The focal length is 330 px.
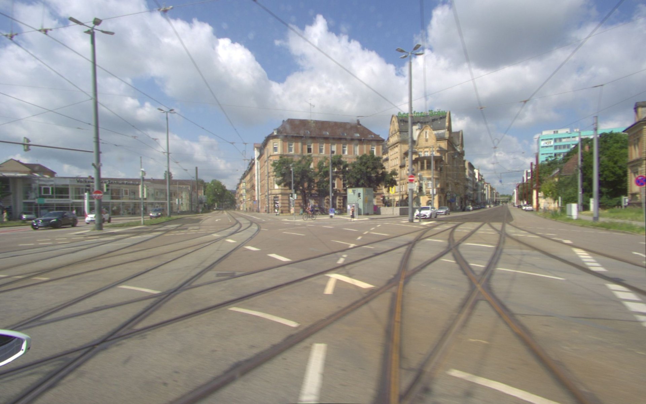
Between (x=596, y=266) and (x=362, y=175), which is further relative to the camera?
(x=362, y=175)

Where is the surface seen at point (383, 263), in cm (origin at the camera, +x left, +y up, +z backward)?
(-152, -135, -838)

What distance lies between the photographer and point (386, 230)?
1939cm

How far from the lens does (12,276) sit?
7450mm

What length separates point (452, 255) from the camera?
9.84 m

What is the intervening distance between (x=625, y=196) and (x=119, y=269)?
6860 centimetres

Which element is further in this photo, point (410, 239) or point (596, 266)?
point (410, 239)

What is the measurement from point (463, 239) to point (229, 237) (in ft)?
36.1

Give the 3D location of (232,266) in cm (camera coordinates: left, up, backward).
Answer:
(226, -141, -825)

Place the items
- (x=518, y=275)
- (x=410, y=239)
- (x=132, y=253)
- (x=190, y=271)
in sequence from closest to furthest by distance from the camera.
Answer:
(x=518, y=275) → (x=190, y=271) → (x=132, y=253) → (x=410, y=239)

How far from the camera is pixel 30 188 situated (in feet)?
196

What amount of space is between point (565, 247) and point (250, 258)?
408 inches

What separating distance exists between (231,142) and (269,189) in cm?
4641

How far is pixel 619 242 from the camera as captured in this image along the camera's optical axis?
12997 millimetres

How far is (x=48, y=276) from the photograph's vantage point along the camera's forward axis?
7.41m

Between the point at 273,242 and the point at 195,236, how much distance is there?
620 cm

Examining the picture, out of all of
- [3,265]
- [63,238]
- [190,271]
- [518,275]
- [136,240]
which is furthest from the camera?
[63,238]

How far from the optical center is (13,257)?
10.4 meters

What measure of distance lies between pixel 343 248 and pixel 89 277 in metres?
7.34

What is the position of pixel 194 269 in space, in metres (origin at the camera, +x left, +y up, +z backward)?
(3.07, -1.42, -7.91)

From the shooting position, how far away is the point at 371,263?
27.9ft

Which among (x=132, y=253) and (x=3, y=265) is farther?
(x=132, y=253)

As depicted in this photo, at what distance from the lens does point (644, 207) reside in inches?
1571
